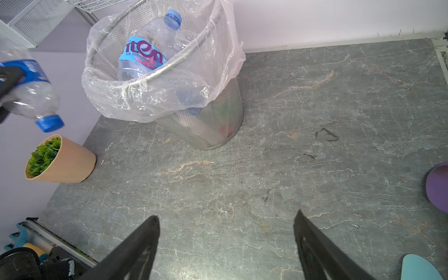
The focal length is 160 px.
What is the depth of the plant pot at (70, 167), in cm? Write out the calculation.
Actual size ≈ 13.7 cm
Opposite edges: (59, 182), (62, 136)
Apparent size = √((62 − 59)² + (182 − 136)²) = 46 px
Depth = focal length × actual size / apparent size = 160 × 13.7 / 46 = 47.7 cm
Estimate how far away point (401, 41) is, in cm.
42.5
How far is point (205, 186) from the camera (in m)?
0.412
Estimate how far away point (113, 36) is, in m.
0.325
